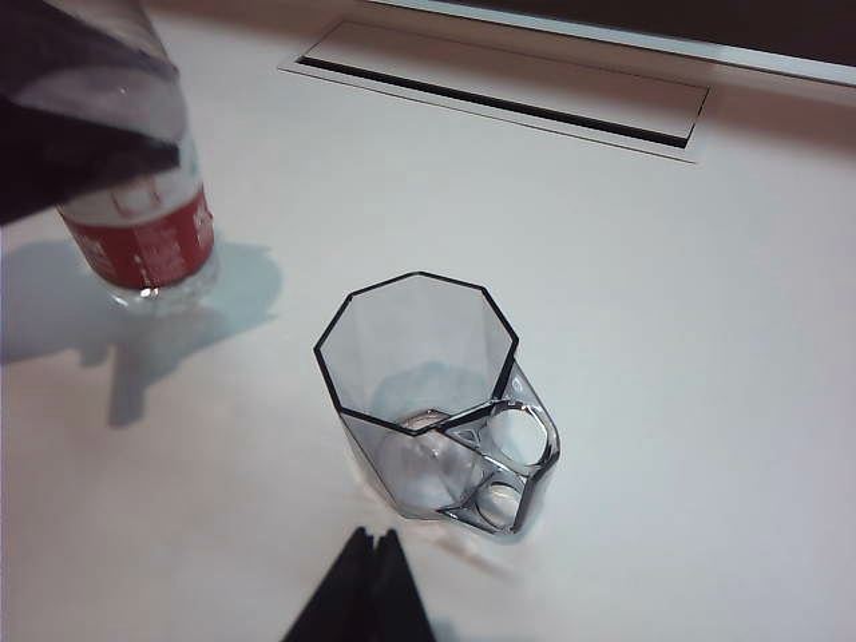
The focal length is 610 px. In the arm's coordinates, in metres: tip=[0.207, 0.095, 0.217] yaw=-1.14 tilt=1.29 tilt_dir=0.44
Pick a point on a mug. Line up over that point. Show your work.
Mug: at (452, 435)
Going straight down, the gripper lands: below the picture
Offset right in the picture: about 0.012 m
Offset up in the picture: about 0.081 m
Picture right, in the arm's axes = (cos(yaw), sin(yaw)) = (cos(-1.14), sin(-1.14)) = (0.418, -0.909)
Picture up, in the arm's axes = (-sin(yaw), cos(yaw)) = (0.909, 0.418)
Move = offset right * picture right + offset up * picture up = 0.012 * (0.418, -0.909) + 0.081 * (0.909, 0.418) = (0.079, 0.023) m
Target = tip + move = (0.207, 0.095) + (0.079, 0.023) = (0.286, 0.118) m
Distance to move = sqrt(0.079^2 + 0.023^2) = 0.082 m
Lined up before the move (within 0.02 m)? 0.082 >= 0.02, so no
